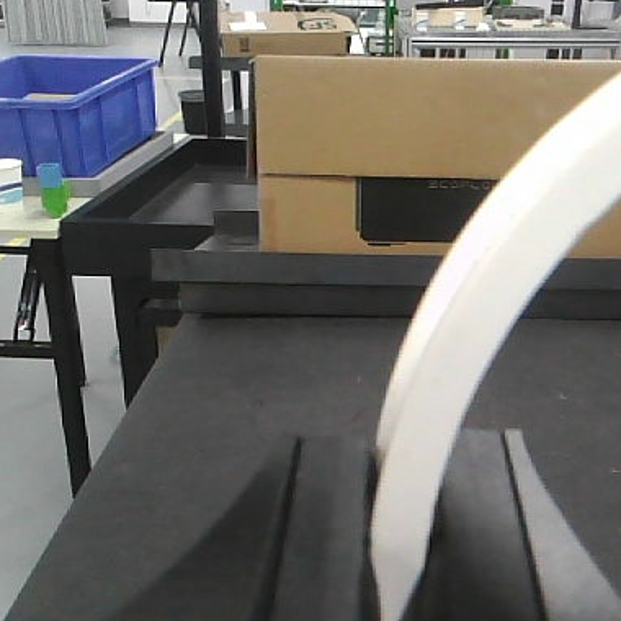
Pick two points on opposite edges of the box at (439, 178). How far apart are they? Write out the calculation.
Actual size: about 21.7 cm
Edge pixels: (439, 59), (439, 252)
Size in pixels = 252 - 59 = 193 px
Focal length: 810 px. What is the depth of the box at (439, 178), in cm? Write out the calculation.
Distance from the camera = focal length * actual size / size in pixels = 810 * 21.7 / 193 = 91.1 cm
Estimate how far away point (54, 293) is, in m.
1.390
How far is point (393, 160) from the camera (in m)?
0.906
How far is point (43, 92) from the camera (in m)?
1.828
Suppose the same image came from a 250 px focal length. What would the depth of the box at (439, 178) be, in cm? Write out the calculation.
Distance from the camera = focal length * actual size / size in pixels = 250 * 21.7 / 193 = 28.1 cm
